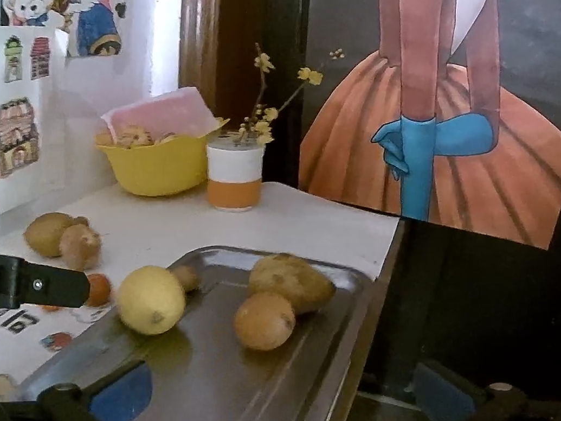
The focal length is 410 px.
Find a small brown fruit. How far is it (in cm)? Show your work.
Location: (264, 321)
Opposite edges: (242, 344), (286, 300)
Span in pixels = sqrt((286 - 242)^2 + (344 - 300)^2) = 62 px
Real span: about 4.8 cm
Distance = focal length * real span / span in pixels = 410 * 4.8 / 62 = 31.7 cm
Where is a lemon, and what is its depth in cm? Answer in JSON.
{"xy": [149, 299], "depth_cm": 30.5}
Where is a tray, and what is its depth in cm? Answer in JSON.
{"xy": [228, 407], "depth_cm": 26.4}
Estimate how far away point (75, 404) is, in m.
0.077
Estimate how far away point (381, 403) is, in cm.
110.2
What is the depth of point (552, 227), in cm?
74.5
